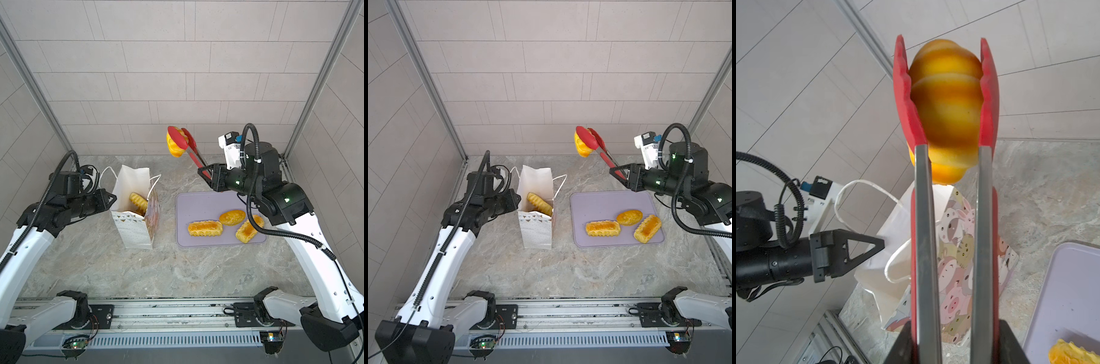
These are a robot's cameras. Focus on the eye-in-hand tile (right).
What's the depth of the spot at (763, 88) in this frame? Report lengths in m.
0.668 metres.
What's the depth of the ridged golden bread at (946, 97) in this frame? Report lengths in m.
0.123 metres.
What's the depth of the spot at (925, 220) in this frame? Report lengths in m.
0.085 metres.
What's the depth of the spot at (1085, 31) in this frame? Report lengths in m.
0.406 metres.
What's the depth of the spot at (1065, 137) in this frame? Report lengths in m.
0.604 metres.
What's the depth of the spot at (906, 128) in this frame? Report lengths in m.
0.117 metres.
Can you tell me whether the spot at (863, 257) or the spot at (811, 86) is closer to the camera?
The spot at (863, 257).
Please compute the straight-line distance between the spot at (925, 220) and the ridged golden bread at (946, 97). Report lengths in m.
0.067 metres.
